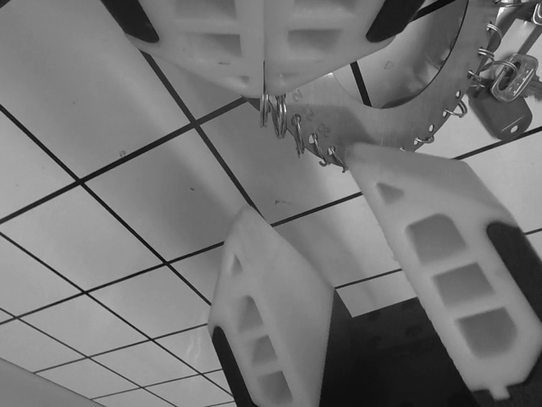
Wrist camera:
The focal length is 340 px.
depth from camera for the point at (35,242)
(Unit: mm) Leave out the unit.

278

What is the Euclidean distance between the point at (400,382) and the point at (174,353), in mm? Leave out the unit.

352

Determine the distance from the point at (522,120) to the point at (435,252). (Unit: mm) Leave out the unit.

179

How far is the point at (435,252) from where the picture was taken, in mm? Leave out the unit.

77

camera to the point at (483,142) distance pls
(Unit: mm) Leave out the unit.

215

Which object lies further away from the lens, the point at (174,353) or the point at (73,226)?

point at (174,353)

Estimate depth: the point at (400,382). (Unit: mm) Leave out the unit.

111

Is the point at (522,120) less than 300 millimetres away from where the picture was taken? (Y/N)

Y

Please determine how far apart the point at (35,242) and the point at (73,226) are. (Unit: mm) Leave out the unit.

44

